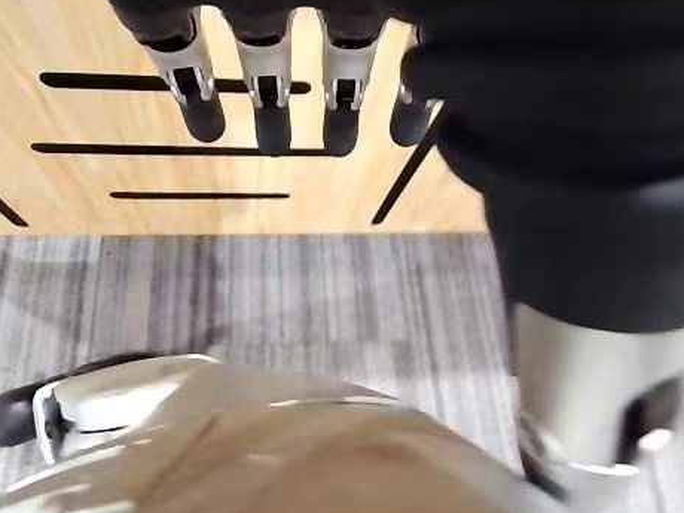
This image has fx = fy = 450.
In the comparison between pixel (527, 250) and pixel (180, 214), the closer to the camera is pixel (527, 250).
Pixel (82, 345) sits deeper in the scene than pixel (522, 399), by 51.7 centimetres.
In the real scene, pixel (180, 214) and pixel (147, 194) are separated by 6.0 centimetres, point to point.
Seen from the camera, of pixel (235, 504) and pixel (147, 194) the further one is pixel (147, 194).
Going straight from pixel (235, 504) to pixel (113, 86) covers 32.7 centimetres.
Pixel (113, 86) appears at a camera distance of 34.5 centimetres.
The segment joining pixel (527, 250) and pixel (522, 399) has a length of 4.4 centimetres.
